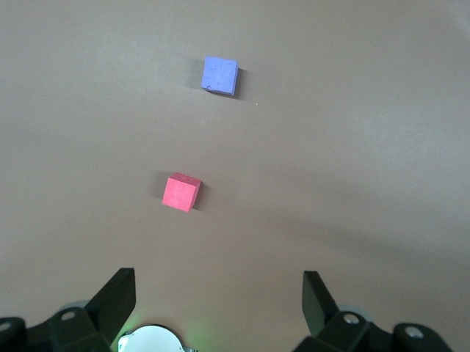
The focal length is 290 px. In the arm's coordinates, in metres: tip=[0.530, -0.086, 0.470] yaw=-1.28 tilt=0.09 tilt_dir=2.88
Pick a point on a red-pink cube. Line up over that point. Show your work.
Red-pink cube: pixel (181, 188)
Going straight down, the gripper lands at: (242, 172)
Gap right in the picture ≈ -0.125 m
Gap up in the picture ≈ -0.026 m
Picture right, in the arm's axes = (cos(yaw), sin(yaw)) = (cos(-1.28), sin(-1.28)) = (0.287, -0.958)
Picture up, in the arm's axes = (-sin(yaw), cos(yaw)) = (0.958, 0.287)
Move = gap right × picture right + gap up × picture up = -0.125 × (0.287, -0.958) + (-0.026) × (0.958, 0.287) = (-0.061, 0.112) m
Target = tip + move = (0.530, -0.086) + (-0.061, 0.112) = (0.469, 0.026) m
Length of the move = √((-0.061)² + 0.112²) = 0.128 m
Lined up to begin with (within 0.02 m)? 0.128 ≥ 0.02, so no
